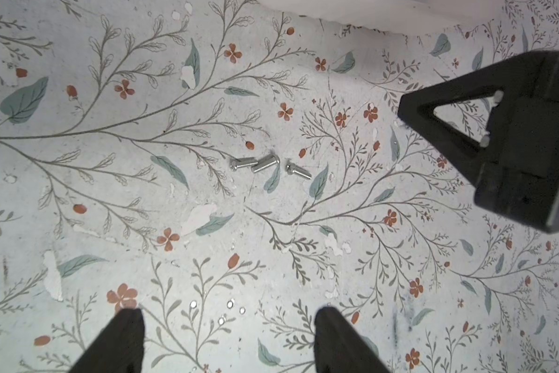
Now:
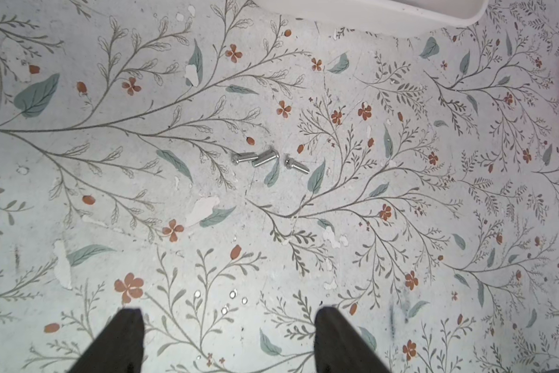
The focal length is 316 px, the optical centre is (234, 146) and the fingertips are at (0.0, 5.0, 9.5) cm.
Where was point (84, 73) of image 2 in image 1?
[75, 76]
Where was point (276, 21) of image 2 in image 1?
[278, 19]
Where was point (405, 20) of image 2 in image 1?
[415, 17]
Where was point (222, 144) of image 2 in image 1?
[220, 149]
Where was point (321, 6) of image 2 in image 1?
[325, 3]
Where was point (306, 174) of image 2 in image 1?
[308, 179]
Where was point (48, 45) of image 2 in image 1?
[36, 46]
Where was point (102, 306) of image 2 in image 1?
[95, 317]
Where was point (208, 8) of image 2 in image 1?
[206, 5]
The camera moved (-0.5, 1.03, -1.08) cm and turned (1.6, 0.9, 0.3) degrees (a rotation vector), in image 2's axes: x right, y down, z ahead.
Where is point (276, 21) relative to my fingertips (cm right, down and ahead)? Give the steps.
Match in image 1: (278, 19)
Lens distortion: small
Without the rotation = (278, 19) rotated by (-1.6, -0.9, -0.3) degrees = (272, 29)
Disparity in y = 29 - 21 = 8 px, too small to triangulate
Estimated depth ≈ 27.4 cm
Right of the camera ≈ 3.6 cm
Down from the camera ≈ -10.2 cm
From the fingertips = (right, down, depth) - fingertips = (3.6, -10.2, 27.4) - (0.0, 5.0, 9.5) = (3.6, -15.2, 17.9) cm
Between the fingers? no
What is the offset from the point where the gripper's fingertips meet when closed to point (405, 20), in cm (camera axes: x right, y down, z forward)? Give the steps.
Match in image 1: (415, 17)
Lens distortion: small
Without the rotation = (415, 17) rotated by (-1.6, -0.9, -0.3) degrees = (406, 27)
Disparity in y = 27 - 20 = 7 px, too small to triangulate
Estimated depth ≈ 25.8 cm
Right of the camera ≈ 14.1 cm
Down from the camera ≈ -9.7 cm
From the fingertips = (right, down, depth) - fingertips = (14.1, -9.7, 25.8) - (0.0, 5.0, 9.5) = (14.1, -14.7, 16.3) cm
Between the fingers? no
